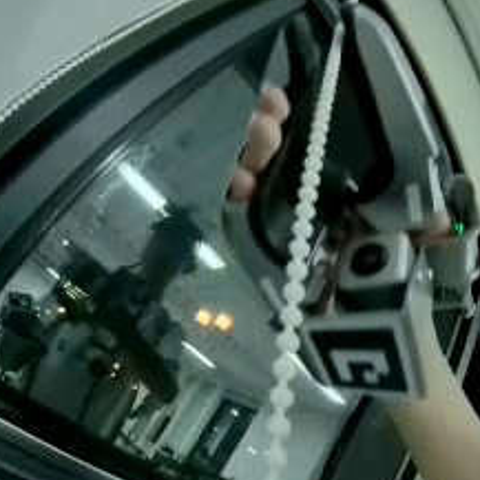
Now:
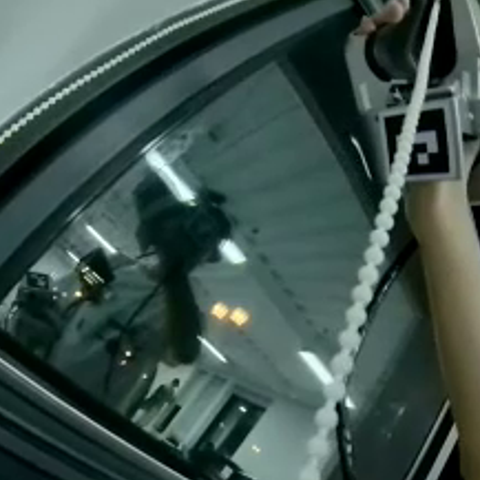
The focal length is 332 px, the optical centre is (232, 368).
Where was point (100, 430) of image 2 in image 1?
[75, 461]
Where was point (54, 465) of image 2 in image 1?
out of view
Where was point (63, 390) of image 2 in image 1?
[38, 420]
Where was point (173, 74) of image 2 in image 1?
[131, 82]
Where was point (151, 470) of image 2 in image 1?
out of view
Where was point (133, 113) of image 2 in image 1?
[90, 127]
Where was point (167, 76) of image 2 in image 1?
[124, 85]
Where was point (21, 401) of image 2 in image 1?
out of view
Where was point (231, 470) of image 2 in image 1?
out of view
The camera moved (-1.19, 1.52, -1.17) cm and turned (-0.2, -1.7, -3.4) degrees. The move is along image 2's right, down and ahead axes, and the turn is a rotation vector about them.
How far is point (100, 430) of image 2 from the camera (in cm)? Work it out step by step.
In image 1: (75, 461)
Lens distortion: too large to triangulate
Estimated depth ≈ 28.6 cm
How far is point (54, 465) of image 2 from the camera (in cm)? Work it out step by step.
In image 1: out of view, so can't triangulate
Estimated depth ≈ 26.3 cm
